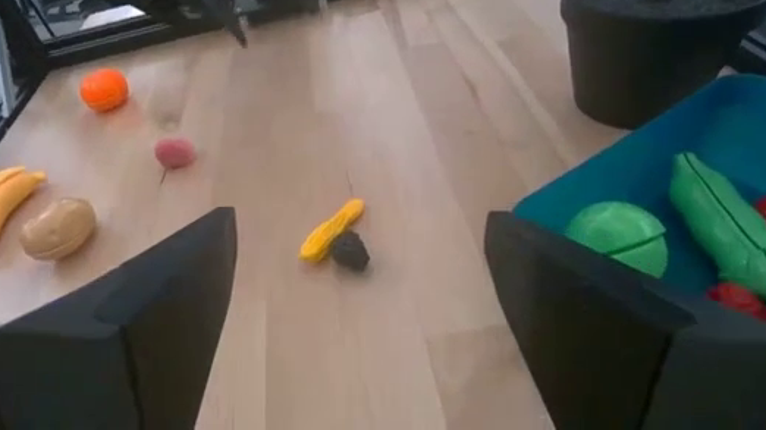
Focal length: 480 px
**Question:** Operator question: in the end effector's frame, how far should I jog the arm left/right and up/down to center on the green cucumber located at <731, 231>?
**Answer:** The gripper should go 0.205 metres right and 0.063 metres down.

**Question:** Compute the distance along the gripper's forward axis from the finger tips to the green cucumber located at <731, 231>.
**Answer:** About 0.122 metres.

